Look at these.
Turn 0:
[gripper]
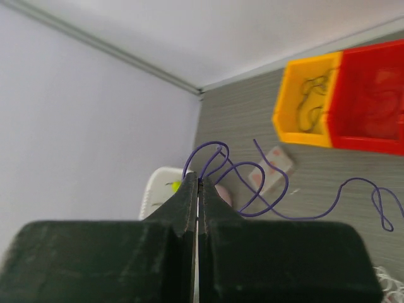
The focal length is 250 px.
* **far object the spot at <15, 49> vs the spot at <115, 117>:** the spot at <115, 117>
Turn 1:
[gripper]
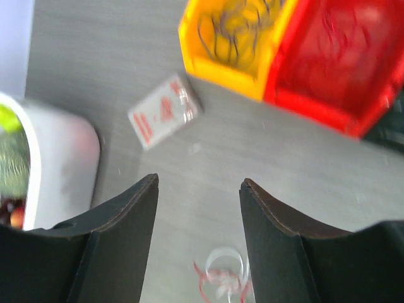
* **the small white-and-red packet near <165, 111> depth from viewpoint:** 38cm
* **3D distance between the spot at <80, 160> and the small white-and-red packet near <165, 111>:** 17cm
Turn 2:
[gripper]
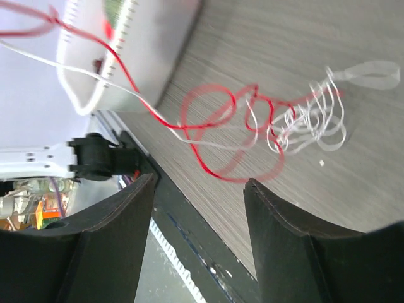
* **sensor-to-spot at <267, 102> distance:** 35cm
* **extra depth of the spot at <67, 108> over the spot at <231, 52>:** 33cm
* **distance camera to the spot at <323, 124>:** 30cm
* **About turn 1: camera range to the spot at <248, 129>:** 36cm
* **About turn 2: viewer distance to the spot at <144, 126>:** 57cm
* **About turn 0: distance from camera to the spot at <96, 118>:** 77cm
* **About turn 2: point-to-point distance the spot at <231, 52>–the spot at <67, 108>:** 56cm
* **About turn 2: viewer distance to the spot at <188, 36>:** 48cm
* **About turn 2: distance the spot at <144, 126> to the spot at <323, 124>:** 39cm
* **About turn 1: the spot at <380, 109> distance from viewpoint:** 24cm
